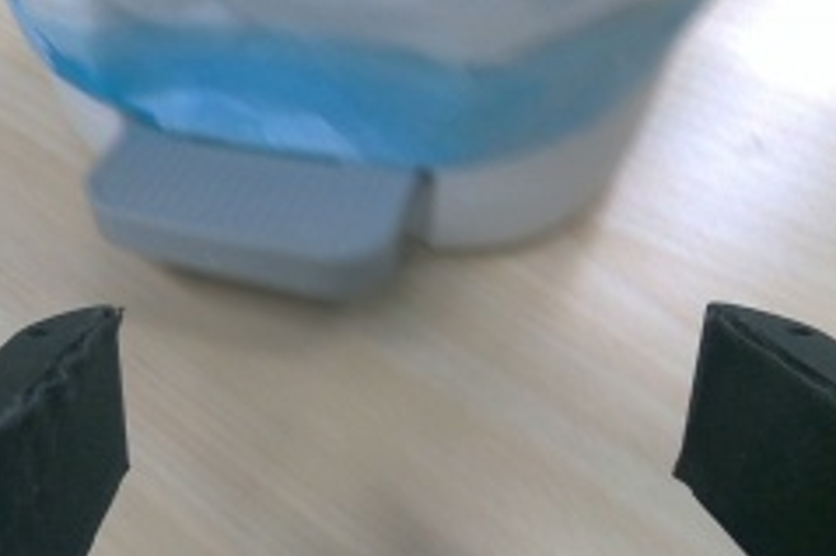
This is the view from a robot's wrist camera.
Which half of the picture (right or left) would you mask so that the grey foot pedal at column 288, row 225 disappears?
Left
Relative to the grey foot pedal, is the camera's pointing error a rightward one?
Yes
